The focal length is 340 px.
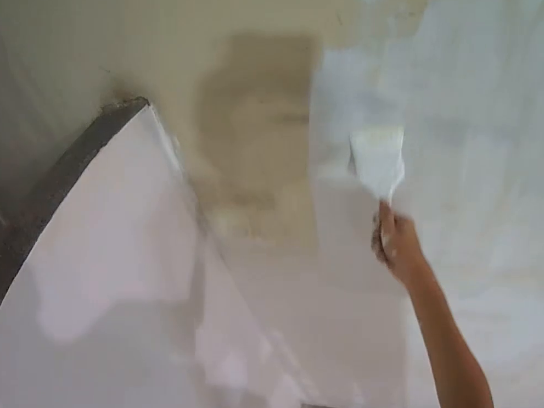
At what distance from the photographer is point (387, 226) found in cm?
45.6

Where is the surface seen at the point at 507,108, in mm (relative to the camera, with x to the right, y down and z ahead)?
(349, -159, 410)

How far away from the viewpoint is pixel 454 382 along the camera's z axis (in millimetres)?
337

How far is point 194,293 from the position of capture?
768mm

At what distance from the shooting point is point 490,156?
18.57 inches

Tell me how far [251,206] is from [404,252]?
1.213 ft

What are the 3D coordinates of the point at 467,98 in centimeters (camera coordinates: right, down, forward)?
(28.2, -16.6, 42.3)

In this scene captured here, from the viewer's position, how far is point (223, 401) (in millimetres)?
908

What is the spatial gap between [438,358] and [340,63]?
0.43 meters

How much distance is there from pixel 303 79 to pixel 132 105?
320 millimetres

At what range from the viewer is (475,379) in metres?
0.33

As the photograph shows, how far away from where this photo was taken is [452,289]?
71.2 centimetres

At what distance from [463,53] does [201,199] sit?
584 mm

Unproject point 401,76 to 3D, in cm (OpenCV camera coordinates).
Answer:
(17.9, -18.7, 43.3)

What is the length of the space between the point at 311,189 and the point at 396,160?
202 millimetres

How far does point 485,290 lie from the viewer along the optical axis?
695mm

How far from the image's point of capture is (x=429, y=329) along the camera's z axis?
383 mm

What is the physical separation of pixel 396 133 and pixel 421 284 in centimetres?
23.5
